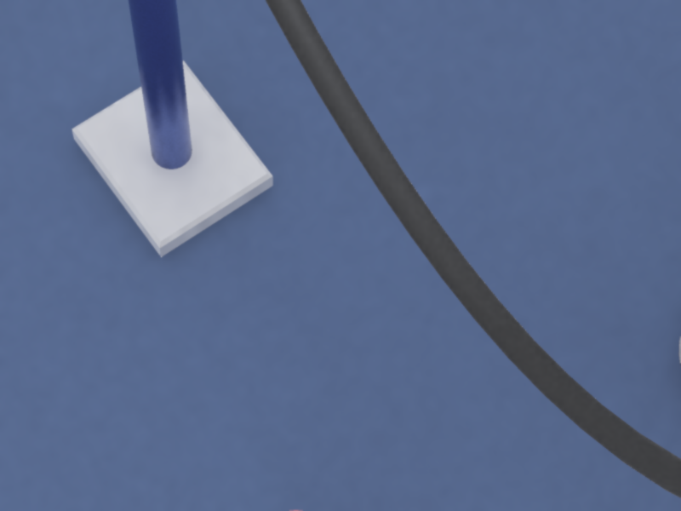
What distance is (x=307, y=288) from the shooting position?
954mm

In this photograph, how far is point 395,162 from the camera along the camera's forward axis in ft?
2.231

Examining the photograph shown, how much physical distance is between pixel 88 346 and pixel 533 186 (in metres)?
0.232

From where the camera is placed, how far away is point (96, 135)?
96.6 cm

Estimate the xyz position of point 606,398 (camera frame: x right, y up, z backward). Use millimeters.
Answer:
(126, -68, -937)

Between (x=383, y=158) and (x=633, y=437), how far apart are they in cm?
13.2

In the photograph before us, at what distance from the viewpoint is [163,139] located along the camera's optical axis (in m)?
0.929

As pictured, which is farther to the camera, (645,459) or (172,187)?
(172,187)

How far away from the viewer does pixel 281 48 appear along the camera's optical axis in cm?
100.4

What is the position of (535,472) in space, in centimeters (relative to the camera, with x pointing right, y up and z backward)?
(9.1, -10.1, -92.2)

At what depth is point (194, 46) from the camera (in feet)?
3.291

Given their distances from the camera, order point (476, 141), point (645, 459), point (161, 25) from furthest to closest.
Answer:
point (476, 141)
point (161, 25)
point (645, 459)

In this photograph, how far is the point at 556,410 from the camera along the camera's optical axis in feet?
3.063

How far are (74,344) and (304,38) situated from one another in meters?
0.315

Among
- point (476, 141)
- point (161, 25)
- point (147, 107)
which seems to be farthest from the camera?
point (476, 141)

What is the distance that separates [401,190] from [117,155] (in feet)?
1.030

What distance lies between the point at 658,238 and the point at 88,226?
279 mm

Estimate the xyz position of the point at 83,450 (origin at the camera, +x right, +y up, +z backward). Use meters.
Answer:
(-0.120, -0.091, -0.921)

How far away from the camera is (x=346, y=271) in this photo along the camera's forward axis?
95.8cm

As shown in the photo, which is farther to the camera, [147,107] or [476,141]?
[476,141]

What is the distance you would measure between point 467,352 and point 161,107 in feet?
0.615

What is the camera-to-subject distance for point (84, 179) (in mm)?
973
